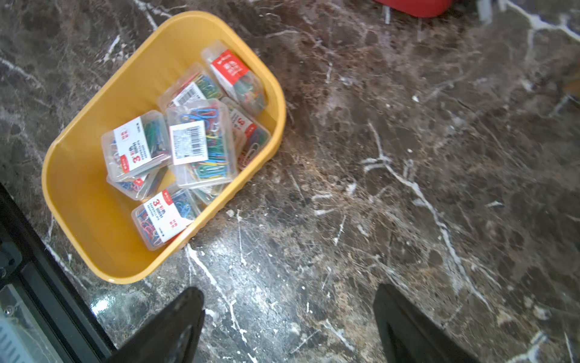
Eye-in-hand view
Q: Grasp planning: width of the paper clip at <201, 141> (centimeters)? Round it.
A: 5 cm
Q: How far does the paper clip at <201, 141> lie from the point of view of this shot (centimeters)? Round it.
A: 18 cm
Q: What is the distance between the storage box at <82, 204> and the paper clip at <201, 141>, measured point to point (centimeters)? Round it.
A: 16 cm
